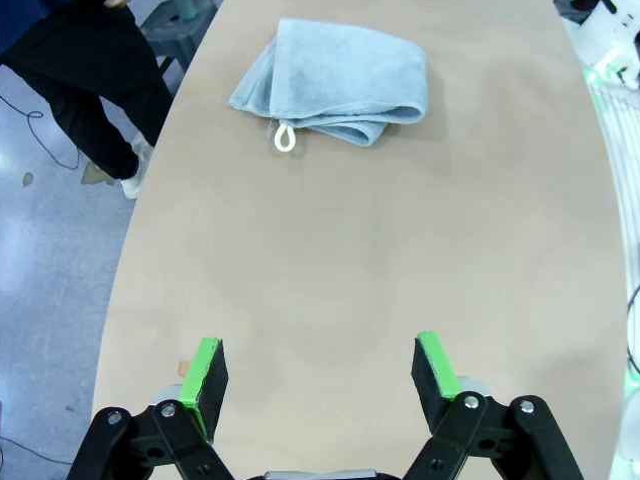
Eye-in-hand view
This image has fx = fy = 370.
Q: Please tell me the depth of the point at 459,145 as seen from the camera. (in cm)
A: 39.5
Q: Which is the more distant of the point at 607,222 and the point at 445,67?
A: point at 445,67
Q: how far is the point at 537,357 from the point at 459,145 in real life
(in cm)
A: 25.1
